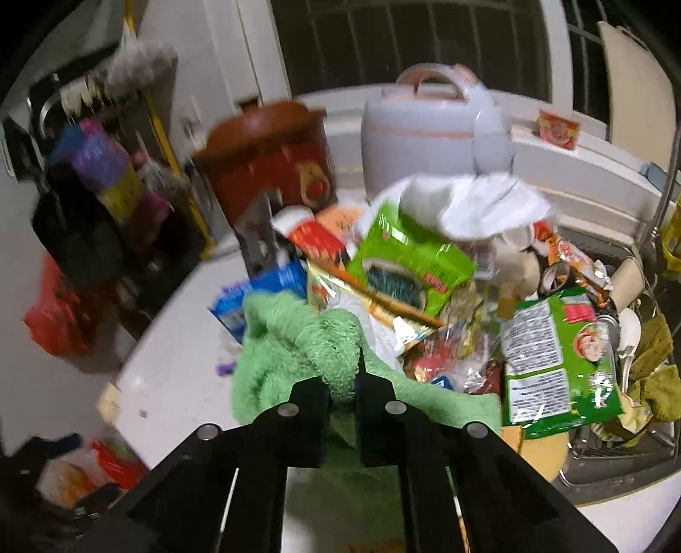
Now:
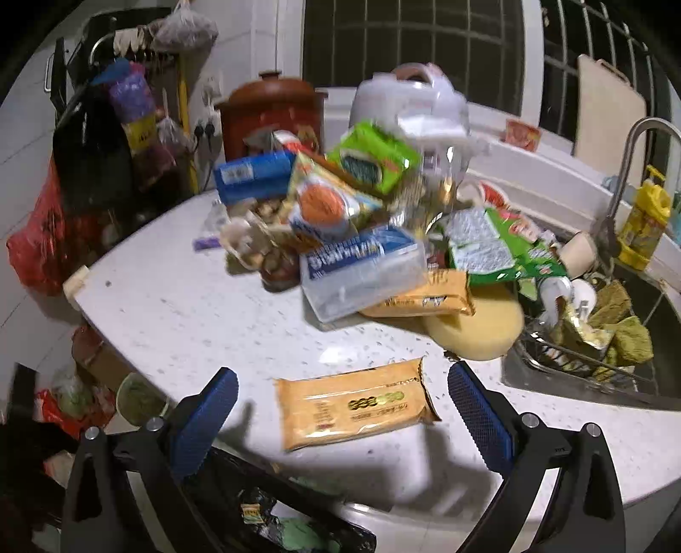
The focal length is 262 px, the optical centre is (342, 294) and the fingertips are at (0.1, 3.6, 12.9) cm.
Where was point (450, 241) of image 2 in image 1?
[508, 367]
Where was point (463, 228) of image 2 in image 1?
[524, 347]
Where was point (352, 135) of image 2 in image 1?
[374, 227]
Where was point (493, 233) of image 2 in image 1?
[556, 356]
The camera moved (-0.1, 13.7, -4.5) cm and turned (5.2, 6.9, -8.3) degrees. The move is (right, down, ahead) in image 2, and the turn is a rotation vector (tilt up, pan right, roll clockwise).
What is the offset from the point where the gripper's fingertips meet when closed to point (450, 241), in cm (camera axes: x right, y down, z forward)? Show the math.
Match in image 1: (508, 367)
Lens distortion: too large to triangulate
Estimated depth ≈ 22.0 cm
Right of the camera ≈ 9.8 cm
Down from the camera ≈ -4.8 cm
From the fingertips = (right, down, depth) - fingertips = (9.8, -4.8, 22.0) - (0.1, 3.6, 12.9) = (9.7, -8.4, 9.1) cm
Between the fingers? no
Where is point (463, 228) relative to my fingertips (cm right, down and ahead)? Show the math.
Match in image 1: (524, 347)
Lens distortion: too large to triangulate
Estimated depth ≈ 22.5 cm
Right of the camera ≈ 11.5 cm
Down from the camera ≈ -6.4 cm
From the fingertips = (right, down, depth) - fingertips = (11.5, -6.4, 22.5) - (0.1, 3.6, 12.9) = (11.4, -10.0, 9.6) cm
Between the fingers? no
